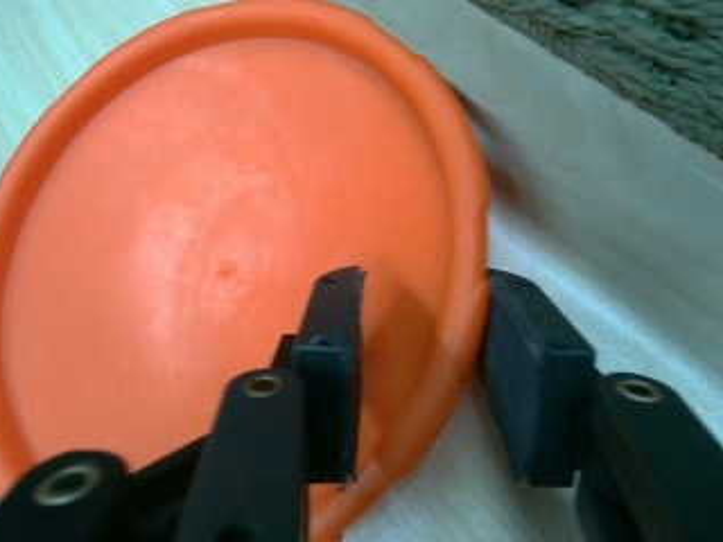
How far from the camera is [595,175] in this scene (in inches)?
4.68

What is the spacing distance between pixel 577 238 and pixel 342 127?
63mm

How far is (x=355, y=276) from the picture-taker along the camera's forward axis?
0.301 ft

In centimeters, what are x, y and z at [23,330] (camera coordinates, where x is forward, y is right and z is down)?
(13.1, -8.9, 1.6)

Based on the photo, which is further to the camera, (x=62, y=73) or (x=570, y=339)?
(x=62, y=73)

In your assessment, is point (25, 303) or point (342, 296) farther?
point (25, 303)

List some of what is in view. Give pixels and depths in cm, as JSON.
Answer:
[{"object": "plate", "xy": [220, 260], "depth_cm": 12.3}]

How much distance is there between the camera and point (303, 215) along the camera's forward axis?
0.118 m

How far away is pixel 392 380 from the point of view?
0.092m

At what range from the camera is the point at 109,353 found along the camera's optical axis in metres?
0.121

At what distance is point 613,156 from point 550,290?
0.037 metres

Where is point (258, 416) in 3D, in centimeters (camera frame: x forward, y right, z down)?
(6.1, -1.3, 1.8)

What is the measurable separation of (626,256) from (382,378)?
6.4cm

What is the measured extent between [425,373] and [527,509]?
0.044 meters

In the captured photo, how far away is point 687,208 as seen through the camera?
11.0cm

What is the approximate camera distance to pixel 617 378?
0.066m

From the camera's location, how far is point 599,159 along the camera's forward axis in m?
0.120

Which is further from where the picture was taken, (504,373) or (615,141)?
(615,141)
